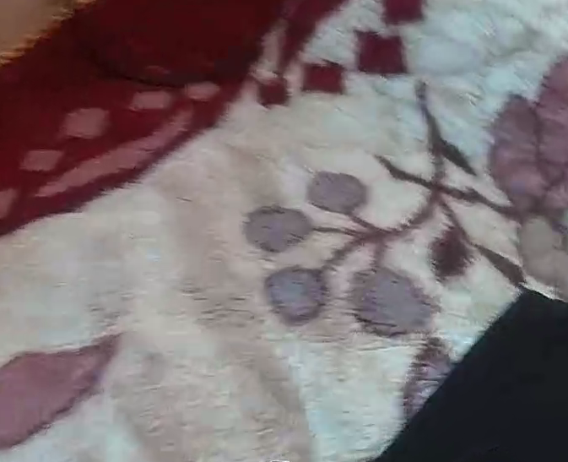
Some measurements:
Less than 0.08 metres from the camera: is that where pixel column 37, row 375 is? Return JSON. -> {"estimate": false}
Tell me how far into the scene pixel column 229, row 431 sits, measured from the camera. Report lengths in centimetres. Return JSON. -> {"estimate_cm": 13.1}
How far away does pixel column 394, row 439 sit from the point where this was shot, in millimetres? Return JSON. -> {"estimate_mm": 135}
